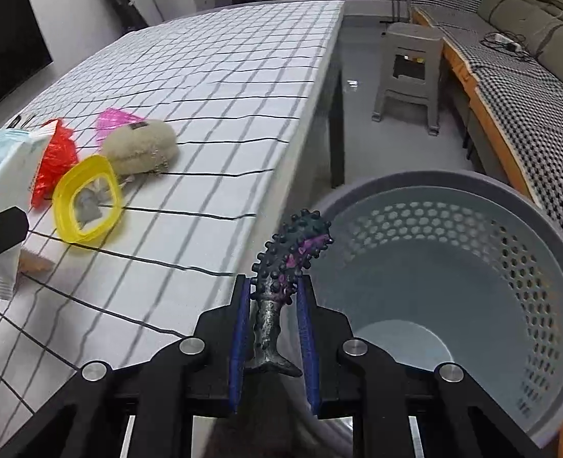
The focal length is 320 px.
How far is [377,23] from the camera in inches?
113.92

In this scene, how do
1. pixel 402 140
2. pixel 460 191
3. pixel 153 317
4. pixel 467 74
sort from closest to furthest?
pixel 153 317
pixel 460 191
pixel 467 74
pixel 402 140

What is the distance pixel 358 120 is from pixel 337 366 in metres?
1.693

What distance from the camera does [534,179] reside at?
0.622 meters

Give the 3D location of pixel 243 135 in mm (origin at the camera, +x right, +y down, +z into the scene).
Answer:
(-37, -91, 295)

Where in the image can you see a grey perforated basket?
(552,255)

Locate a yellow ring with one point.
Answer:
[88, 198]

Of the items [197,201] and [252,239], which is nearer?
[252,239]

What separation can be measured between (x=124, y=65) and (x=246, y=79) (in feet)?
1.299

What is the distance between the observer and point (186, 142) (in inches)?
11.94

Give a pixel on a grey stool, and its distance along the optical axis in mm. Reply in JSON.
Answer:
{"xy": [409, 75], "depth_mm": 1395}

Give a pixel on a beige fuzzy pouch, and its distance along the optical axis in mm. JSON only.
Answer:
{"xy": [140, 147], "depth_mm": 243}

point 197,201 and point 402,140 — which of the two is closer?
point 197,201

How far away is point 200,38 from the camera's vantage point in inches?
24.02

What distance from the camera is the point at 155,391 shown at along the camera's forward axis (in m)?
0.060

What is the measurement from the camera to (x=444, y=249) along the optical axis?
12.53 inches

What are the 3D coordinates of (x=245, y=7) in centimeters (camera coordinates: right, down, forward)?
(-11.0, -70.3, 81.9)

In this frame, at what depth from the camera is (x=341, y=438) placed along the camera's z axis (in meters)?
0.140

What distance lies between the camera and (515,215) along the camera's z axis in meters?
0.236

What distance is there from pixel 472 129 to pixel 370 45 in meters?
1.717

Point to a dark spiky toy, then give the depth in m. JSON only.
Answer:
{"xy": [288, 270], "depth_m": 0.123}

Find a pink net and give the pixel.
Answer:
(114, 120)

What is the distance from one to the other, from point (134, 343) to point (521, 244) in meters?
0.330
